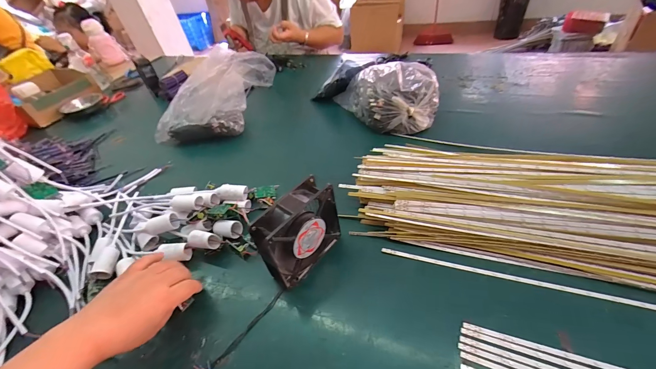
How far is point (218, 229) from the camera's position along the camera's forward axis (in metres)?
0.475

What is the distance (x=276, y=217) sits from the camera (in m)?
0.363

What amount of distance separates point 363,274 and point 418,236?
10.2 centimetres

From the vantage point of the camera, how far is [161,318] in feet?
1.105

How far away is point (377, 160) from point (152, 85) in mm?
923

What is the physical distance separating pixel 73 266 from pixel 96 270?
83mm

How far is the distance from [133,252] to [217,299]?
7.72 inches

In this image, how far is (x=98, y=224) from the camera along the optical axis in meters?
0.544

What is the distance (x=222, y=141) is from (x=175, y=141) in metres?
0.122

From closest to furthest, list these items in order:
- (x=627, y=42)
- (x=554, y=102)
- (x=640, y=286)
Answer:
(x=640, y=286)
(x=554, y=102)
(x=627, y=42)

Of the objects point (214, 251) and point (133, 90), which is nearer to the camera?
point (214, 251)

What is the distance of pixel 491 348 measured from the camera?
1.044 feet

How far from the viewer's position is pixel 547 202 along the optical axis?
0.406 m

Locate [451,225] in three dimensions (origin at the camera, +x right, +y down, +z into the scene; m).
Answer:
(0.185, 0.062, 0.424)

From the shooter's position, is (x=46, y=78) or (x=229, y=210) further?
(x=46, y=78)

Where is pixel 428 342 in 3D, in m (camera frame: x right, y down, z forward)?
(0.116, 0.182, 0.326)

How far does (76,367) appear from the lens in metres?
0.272

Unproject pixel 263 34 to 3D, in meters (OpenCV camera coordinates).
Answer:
(-0.279, -0.655, 1.229)

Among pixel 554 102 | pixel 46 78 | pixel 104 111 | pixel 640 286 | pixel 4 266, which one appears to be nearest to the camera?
pixel 640 286

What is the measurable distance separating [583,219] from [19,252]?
33.25 inches

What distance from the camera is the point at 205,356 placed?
0.355 m

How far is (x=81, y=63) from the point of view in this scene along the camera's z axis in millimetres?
1111
